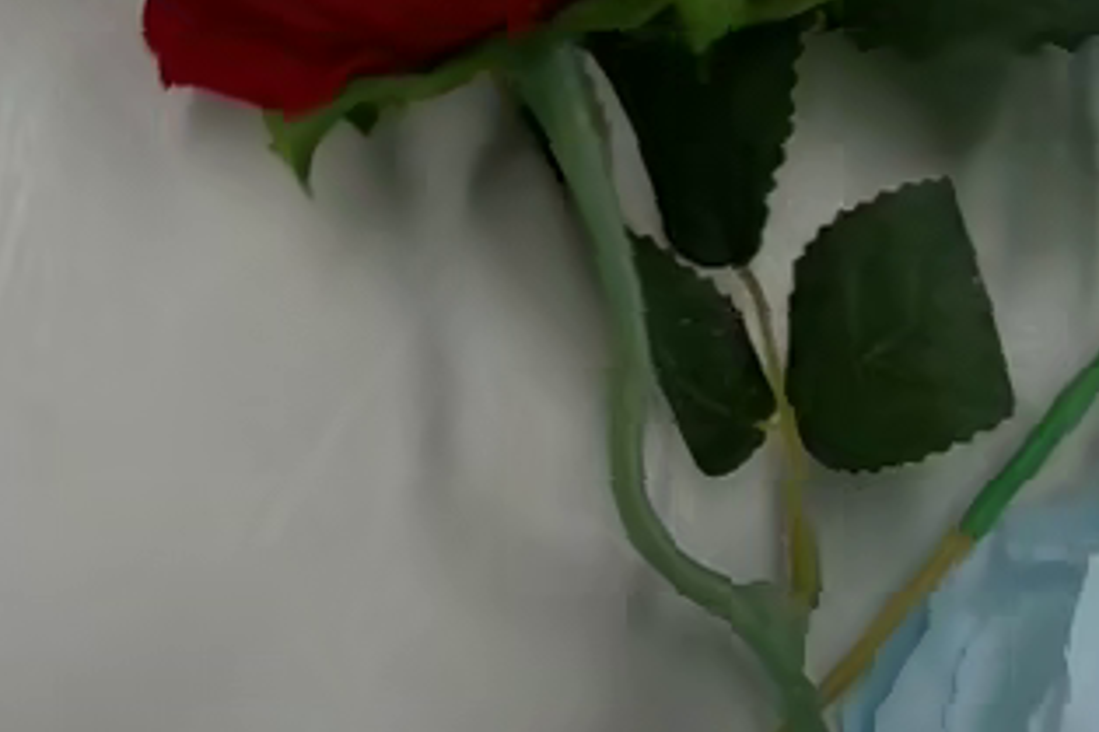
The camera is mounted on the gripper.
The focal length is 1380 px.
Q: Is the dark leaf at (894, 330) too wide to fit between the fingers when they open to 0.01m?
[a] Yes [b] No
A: a
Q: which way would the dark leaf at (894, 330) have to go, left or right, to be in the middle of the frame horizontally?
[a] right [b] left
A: b
